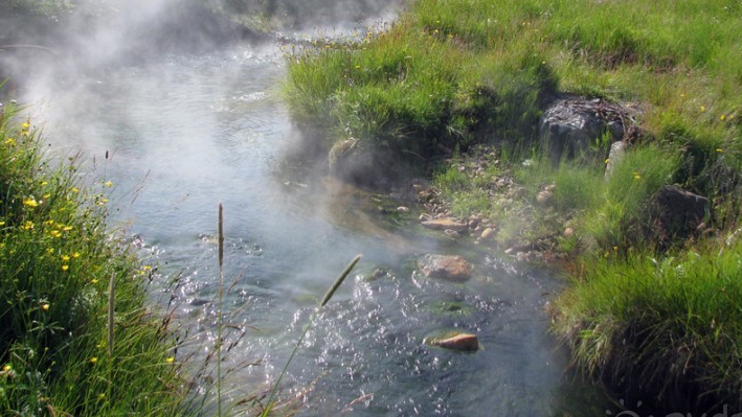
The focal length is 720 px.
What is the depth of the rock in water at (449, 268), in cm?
532.0
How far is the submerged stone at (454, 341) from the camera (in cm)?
441.6
